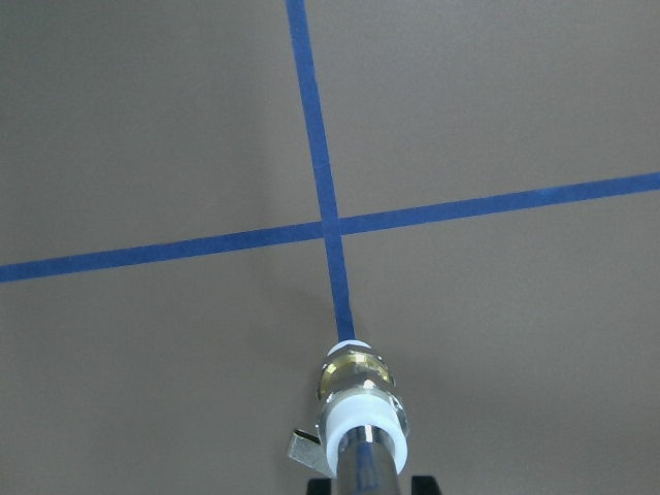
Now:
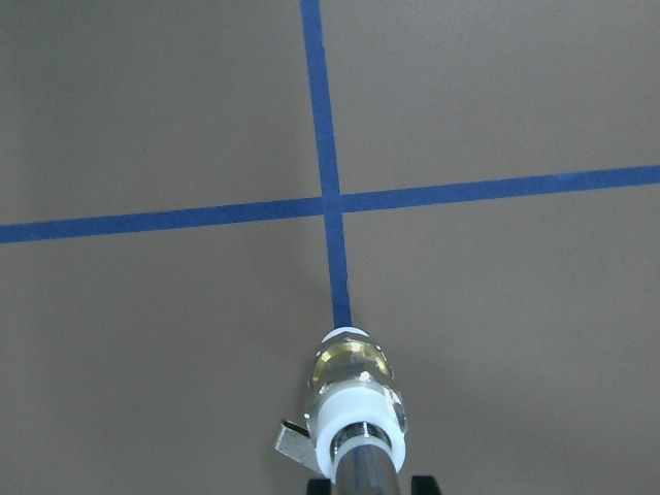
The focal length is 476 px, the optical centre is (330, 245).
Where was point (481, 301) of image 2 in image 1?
[473, 310]
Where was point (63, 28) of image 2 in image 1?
[67, 73]
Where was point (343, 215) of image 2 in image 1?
[343, 236]
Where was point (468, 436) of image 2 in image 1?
[467, 435]
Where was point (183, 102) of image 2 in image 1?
[185, 139]
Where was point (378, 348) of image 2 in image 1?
[380, 358]
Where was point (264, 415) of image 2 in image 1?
[277, 426]
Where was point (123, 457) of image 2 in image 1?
[146, 472]
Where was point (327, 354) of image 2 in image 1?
[332, 366]
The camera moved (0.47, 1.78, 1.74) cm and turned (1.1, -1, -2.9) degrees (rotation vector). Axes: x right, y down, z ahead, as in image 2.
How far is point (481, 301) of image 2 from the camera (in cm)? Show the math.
In image 1: (473, 310)
Lens distortion: small
Corrected for the turn = (473, 310) rotated by (-1.1, 1, 2.9) degrees = (479, 327)
Shift in y = 327 − 301 = 26 px
Pixels from centre = 327 − 245 = 82 px
Depth = (focal length × move down − pixels from centre × move ahead) / shift = (476 × 1.78 − 82 × 1.74) / 26 = (847.28 − 142.68) / 26 = 704.6 / 26 = 27.1 cm
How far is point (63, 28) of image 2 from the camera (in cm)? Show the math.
In image 1: (67, 73)
Lens distortion: small
Corrected for the turn = (67, 73) rotated by (-1.1, 1, 2.9) degrees = (88, 72)
Shift in y = 72 − 28 = 44 px
Pixels from centre = 72 − 245 = -173 px
Depth = (focal length × move down − pixels from centre × move ahead) / shift = (476 × 1.78 − (-173) × 1.74) / 44 = (847.28 − (-301.02)) / 44 = 1148.3 / 44 = 26.1 cm
